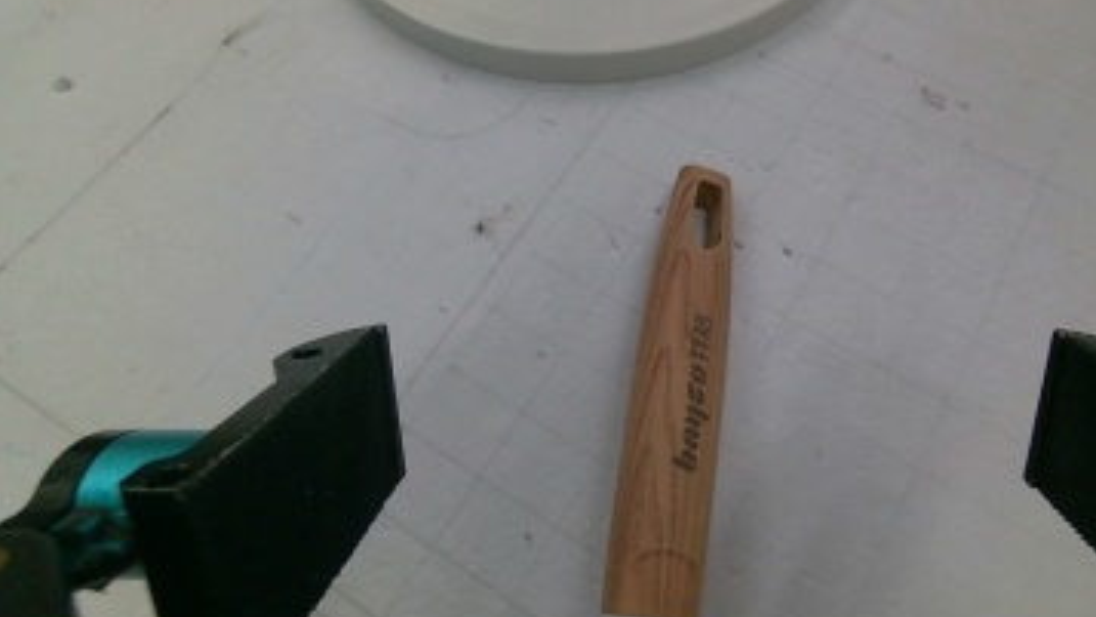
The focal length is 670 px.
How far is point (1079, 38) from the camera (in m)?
0.219
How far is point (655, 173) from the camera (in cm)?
20.2
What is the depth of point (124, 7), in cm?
23.0
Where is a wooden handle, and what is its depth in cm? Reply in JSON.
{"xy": [676, 397], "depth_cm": 15.4}
